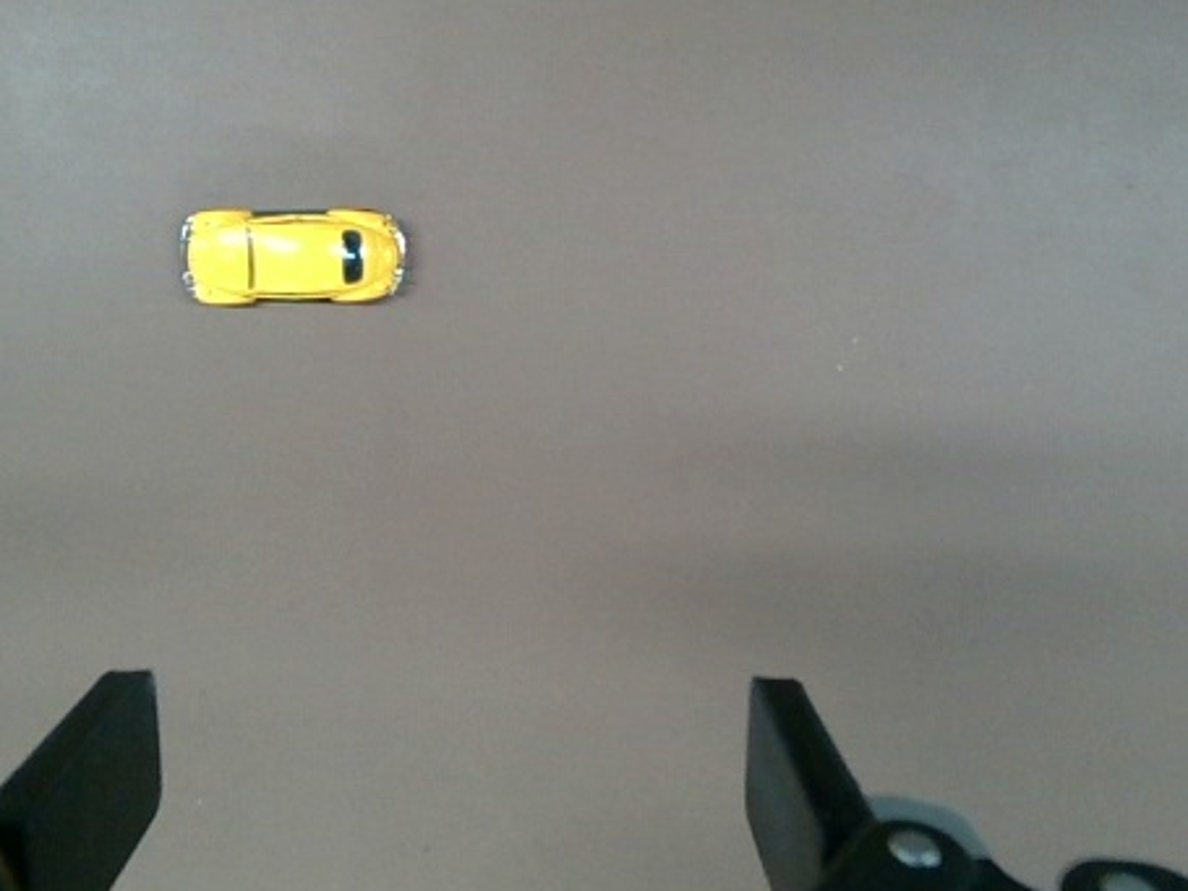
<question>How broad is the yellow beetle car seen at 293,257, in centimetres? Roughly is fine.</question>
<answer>4 cm, roughly.</answer>
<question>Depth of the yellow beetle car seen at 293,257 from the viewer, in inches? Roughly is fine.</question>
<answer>That's 19 in.</answer>
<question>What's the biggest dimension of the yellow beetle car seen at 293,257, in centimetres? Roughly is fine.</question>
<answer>My estimate is 11 cm.</answer>
